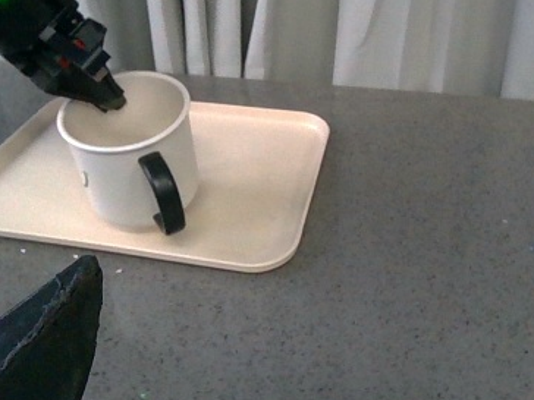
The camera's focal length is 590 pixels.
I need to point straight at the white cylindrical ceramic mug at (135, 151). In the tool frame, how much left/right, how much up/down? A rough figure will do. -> 12 centimeters left, then 14 centimeters down
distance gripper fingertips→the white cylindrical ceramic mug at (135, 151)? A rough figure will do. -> 34 centimeters
